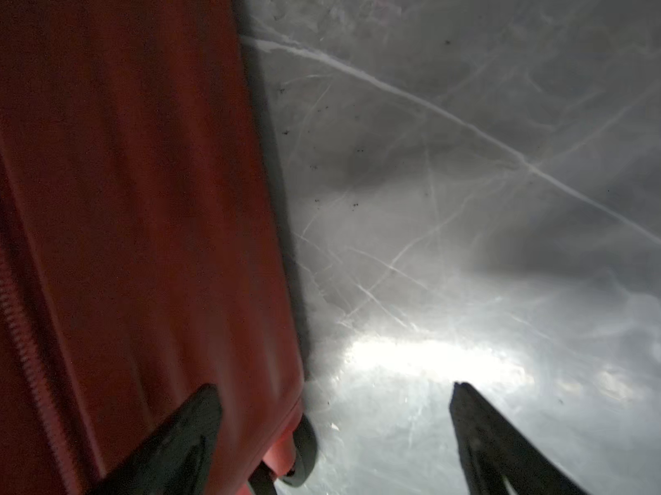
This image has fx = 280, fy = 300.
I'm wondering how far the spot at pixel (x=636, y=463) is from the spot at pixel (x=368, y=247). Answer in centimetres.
approximately 14.1 cm
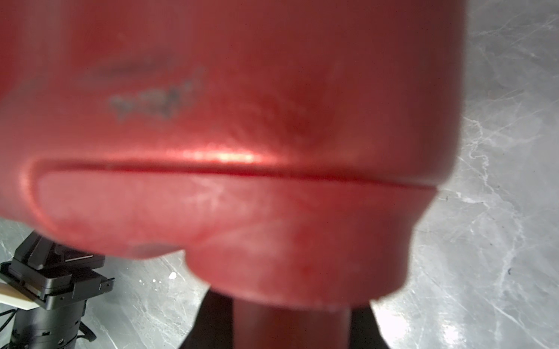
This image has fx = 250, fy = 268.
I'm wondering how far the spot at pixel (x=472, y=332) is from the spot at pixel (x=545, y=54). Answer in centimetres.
approximately 24.2 cm
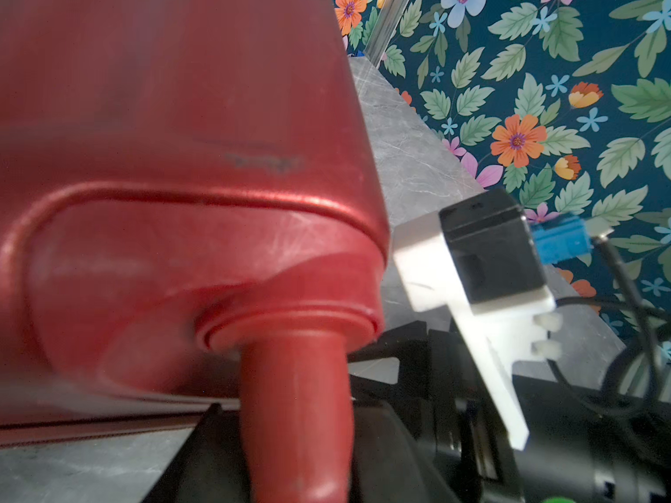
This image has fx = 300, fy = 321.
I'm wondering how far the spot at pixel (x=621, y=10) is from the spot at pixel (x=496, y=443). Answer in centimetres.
approximately 57.9 cm
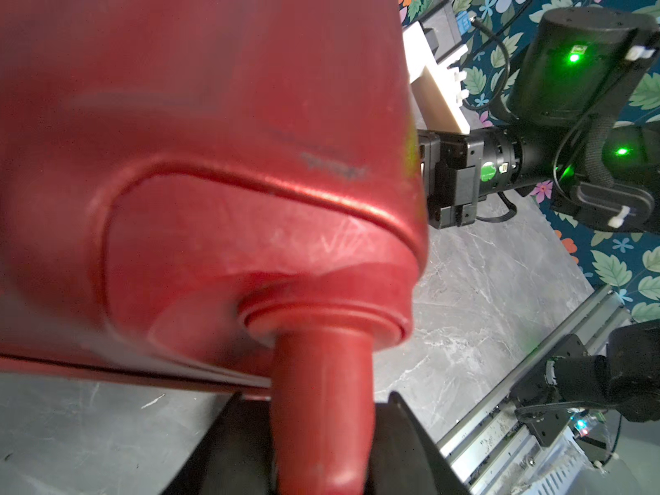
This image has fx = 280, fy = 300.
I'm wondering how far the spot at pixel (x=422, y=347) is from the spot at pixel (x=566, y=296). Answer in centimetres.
approximately 36.1 cm
